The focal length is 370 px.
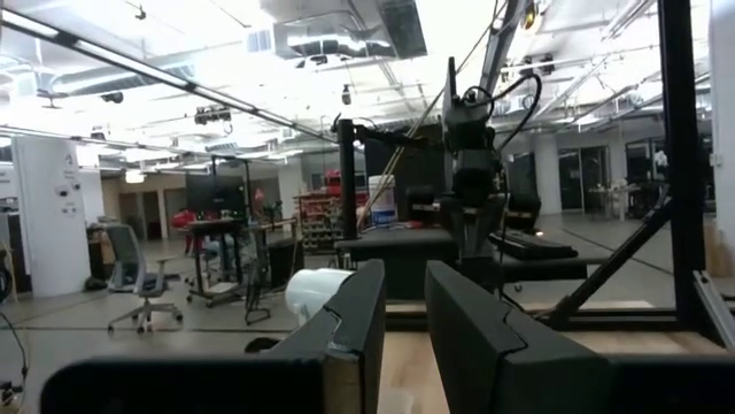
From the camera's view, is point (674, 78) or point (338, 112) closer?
point (674, 78)

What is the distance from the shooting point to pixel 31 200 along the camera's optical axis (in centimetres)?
445.3

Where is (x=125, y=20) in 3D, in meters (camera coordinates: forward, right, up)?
(3.414, -2.271, 1.761)

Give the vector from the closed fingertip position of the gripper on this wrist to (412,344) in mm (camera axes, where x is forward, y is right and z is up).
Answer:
(568, 67, -225)

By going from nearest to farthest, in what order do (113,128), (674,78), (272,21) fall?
(674,78) → (272,21) → (113,128)

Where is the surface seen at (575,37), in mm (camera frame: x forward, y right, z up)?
(4262, 2372, 1996)

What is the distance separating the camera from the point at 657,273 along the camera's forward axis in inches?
126.51

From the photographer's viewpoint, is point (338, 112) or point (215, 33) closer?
point (215, 33)

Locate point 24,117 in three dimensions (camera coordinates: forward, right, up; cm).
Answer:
(453.7, -425.7, 113.5)

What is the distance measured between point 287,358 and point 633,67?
5.879m

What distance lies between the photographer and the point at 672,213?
0.626 meters

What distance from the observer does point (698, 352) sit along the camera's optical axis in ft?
1.802

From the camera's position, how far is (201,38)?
3788 millimetres

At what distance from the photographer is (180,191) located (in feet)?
17.389

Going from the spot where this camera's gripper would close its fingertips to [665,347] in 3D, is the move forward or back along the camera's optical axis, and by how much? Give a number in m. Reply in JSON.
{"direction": "forward", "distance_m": 0.464}

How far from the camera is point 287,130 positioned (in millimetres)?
5327

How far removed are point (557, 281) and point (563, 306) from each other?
9.89 inches

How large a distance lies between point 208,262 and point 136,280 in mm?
885

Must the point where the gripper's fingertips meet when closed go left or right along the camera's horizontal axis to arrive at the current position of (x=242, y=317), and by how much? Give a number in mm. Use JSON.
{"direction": "left", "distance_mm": 1171}

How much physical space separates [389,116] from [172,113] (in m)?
3.032

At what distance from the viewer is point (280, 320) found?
125.81 inches

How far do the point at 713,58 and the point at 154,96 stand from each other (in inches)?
227.09

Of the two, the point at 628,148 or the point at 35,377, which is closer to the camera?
the point at 35,377

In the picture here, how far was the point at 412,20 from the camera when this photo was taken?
11.650 feet

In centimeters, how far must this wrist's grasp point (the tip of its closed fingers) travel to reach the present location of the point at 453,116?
47.2

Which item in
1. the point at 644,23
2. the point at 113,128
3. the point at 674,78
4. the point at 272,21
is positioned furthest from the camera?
the point at 113,128

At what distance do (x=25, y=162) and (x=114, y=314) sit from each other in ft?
7.534
